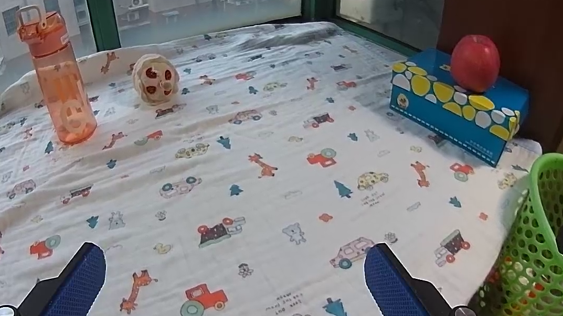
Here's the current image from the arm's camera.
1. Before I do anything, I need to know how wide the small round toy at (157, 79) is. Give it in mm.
80 millimeters
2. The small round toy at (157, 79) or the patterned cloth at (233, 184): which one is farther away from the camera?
the small round toy
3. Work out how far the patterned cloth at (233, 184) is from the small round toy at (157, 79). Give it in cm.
24.6 centimeters
